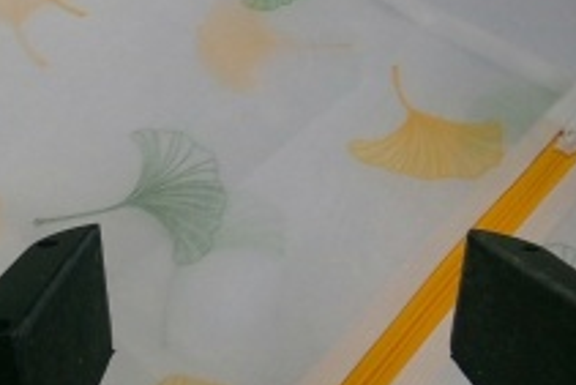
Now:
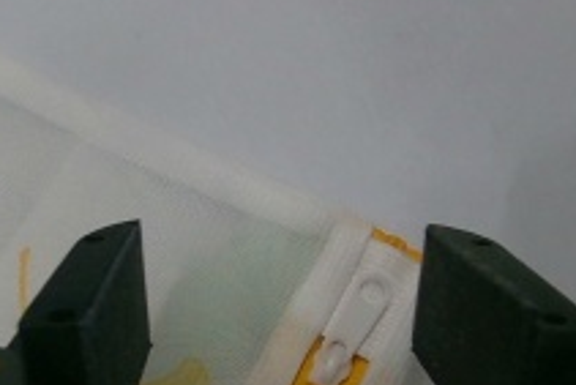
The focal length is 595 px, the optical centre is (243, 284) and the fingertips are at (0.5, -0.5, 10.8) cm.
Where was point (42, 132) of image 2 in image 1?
[399, 19]
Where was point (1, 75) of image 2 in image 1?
out of view
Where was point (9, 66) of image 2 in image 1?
out of view
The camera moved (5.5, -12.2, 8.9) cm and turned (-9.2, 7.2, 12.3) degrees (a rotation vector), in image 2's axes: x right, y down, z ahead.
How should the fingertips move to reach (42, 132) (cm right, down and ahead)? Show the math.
In image 1: (399, 19)
Lens distortion: small
With the camera's turn undone = (399, 19) rotated by (9.2, -7.2, -12.3) degrees = (258, -120)
Parallax in y = -120 - 132 = -252 px
Pixels from centre = -120 - 284 = -404 px
Depth = (focal length * move down - pixels from centre * move ahead) / parallax = (595 * (-12.2) - (-404) * 8.9) / (-252) = (-7259 - (-3595.6)) / (-252) = -3663.4 / (-252) = 14.5 cm
Right of the camera = (x - centre x) * depth / focal length = (42 - 243) * 14.5 / 595 = -4.9 cm
Down from the camera = (y - centre y) * depth / focal length = (132 - 284) * 14.5 / 595 = -3.7 cm
From the fingertips = (right, down, depth) - fingertips = (-4.9, -3.7, 14.5) - (0.5, -0.5, 10.8) = (-5.4, -3.2, 3.7) cm
Between the fingers? no
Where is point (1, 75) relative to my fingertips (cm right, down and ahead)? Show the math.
In image 1: out of view, so can't triangulate
Estimated depth ≈ 14.7 cm
Right of the camera = (x - centre x) * depth / focal length = (1 - 243) * 14.7 / 595 = -6.0 cm
Down from the camera = (y - centre y) * depth / focal length = (75 - 284) * 14.7 / 595 = -5.2 cm
From the fingertips = (right, down, depth) - fingertips = (-6.0, -5.2, 14.7) - (0.5, -0.5, 10.8) = (-6.5, -4.7, 3.9) cm
Between the fingers? no
